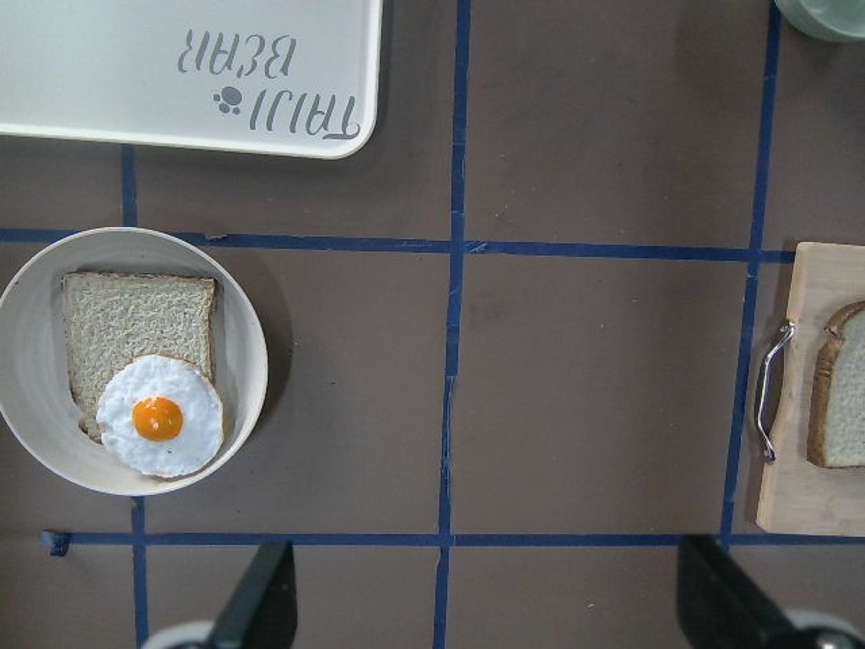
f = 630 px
The fried egg appears at a camera distance of 18.0 inches.
The fried egg lies to the gripper's left.
